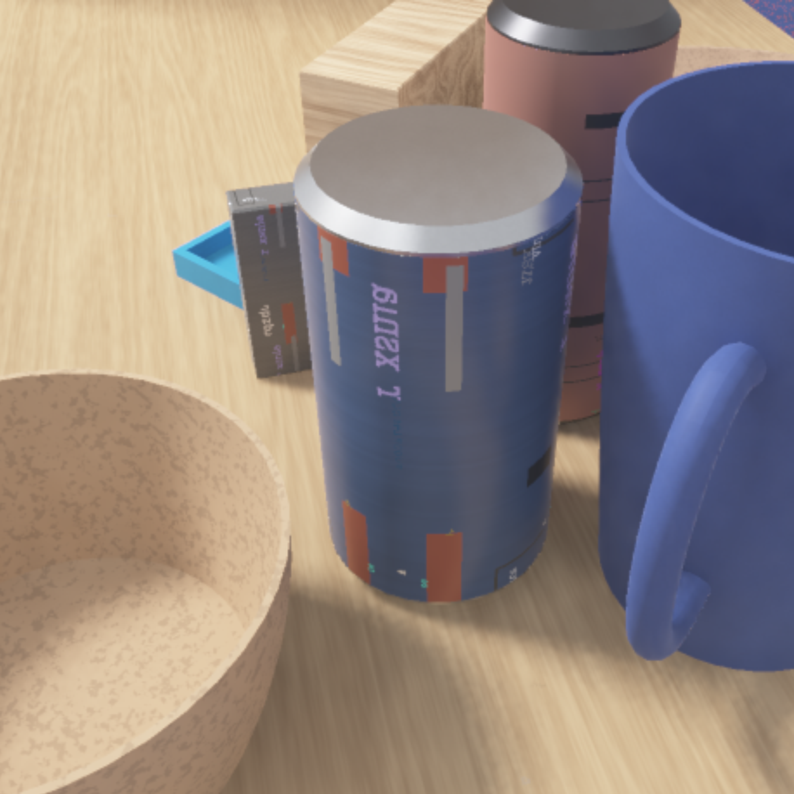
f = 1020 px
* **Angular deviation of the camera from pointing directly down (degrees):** 50°
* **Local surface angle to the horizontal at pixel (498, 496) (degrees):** 90°
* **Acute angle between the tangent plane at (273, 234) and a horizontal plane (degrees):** 90°
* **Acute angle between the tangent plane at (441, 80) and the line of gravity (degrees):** 0°
